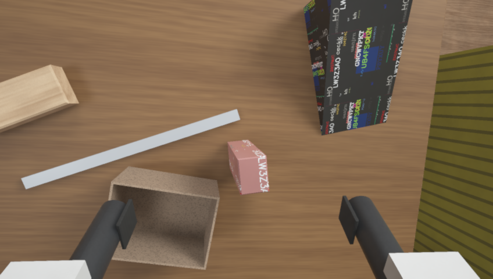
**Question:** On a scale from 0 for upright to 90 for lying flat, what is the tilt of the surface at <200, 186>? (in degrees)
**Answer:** Approx. 0 deg.

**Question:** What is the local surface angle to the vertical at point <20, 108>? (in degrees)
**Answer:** Approx. 90 deg.

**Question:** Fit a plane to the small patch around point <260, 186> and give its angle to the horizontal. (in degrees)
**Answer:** Approx. 0 deg.

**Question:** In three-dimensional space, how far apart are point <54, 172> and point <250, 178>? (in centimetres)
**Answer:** Approx. 17.7cm.

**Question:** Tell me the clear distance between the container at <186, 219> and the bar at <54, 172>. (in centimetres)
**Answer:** Approx. 1.0cm.

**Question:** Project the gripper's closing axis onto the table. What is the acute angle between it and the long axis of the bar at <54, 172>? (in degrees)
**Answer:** Approx. 17 deg.

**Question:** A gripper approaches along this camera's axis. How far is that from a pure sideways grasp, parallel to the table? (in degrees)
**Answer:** Approx. 79 deg.

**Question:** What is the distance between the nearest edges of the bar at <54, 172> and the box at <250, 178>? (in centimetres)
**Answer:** Approx. 1.7cm.

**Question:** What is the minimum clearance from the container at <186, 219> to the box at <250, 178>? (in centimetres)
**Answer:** Approx. 1.7cm.

